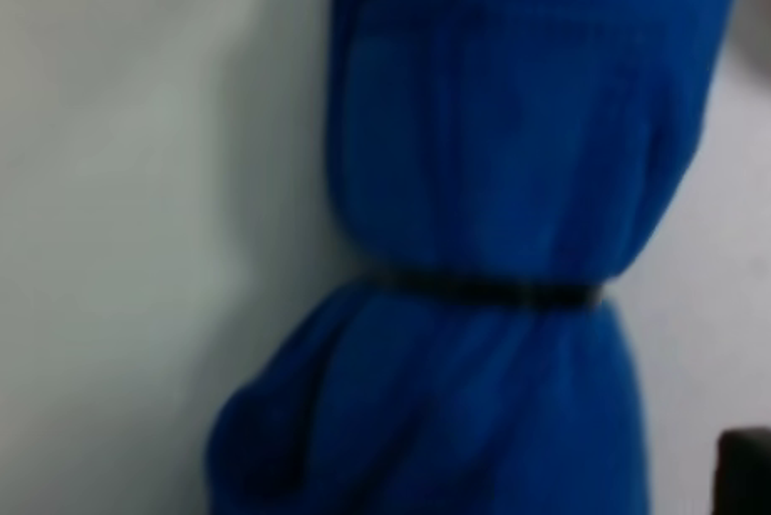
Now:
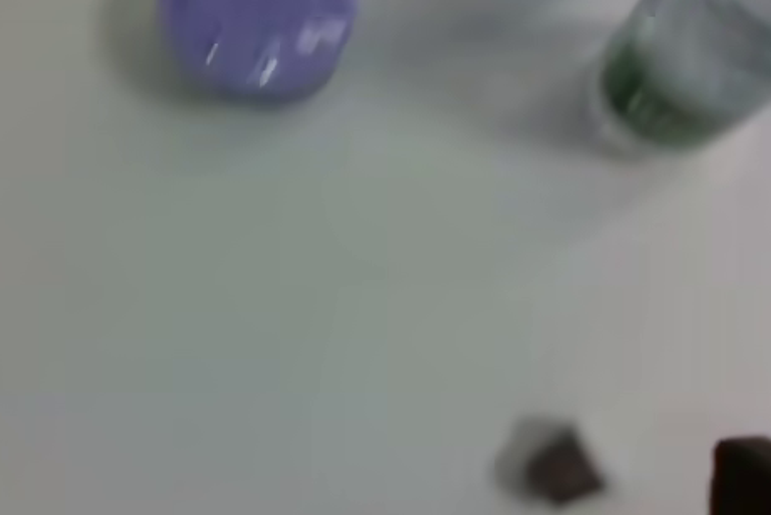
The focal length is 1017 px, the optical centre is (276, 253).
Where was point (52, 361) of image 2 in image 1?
out of view
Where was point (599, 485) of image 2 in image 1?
out of view
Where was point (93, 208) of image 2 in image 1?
out of view
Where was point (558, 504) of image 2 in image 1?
out of view
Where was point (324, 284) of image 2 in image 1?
out of view
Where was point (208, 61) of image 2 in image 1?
out of view
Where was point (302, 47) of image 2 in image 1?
out of view
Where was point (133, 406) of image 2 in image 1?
out of view
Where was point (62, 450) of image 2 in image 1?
out of view
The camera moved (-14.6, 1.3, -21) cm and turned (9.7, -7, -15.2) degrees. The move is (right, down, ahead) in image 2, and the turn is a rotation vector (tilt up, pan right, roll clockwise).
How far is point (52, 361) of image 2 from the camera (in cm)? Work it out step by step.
Same point in image 1: out of view, so can't triangulate
Estimated depth ≈ 41.7 cm
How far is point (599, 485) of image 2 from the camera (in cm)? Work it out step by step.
Same point in image 1: out of view, so can't triangulate
Estimated depth ≈ 37.3 cm
